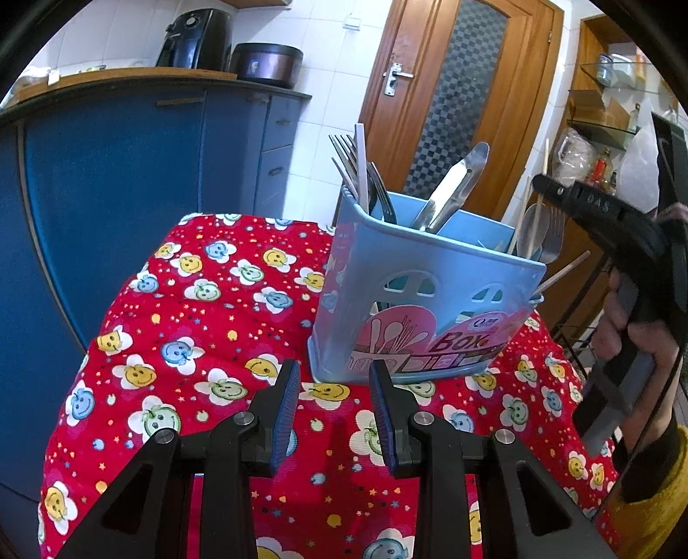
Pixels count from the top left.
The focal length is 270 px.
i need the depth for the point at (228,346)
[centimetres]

20.9 centimetres

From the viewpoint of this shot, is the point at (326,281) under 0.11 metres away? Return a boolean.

False

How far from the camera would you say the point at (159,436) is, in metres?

0.057 metres

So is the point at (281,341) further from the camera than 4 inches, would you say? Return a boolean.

True

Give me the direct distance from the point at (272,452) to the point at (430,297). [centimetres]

11.9 centimetres

